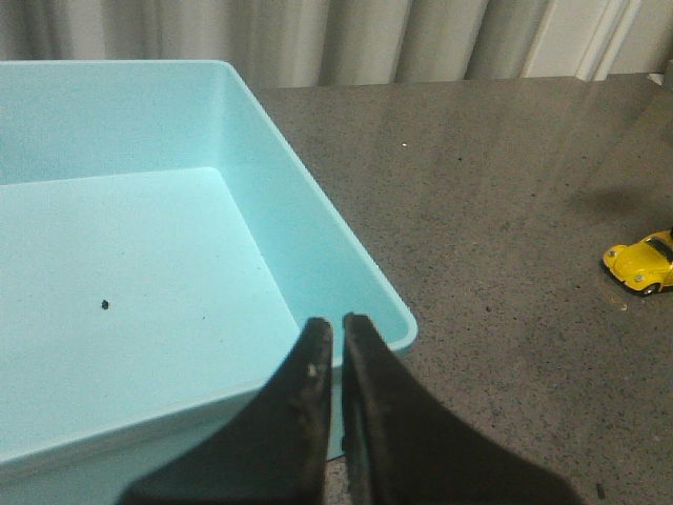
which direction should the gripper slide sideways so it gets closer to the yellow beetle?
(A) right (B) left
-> (A) right
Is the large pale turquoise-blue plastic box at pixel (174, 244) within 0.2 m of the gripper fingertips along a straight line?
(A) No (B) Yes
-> (A) No
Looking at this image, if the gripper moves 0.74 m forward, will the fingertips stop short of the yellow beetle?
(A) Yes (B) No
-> (B) No
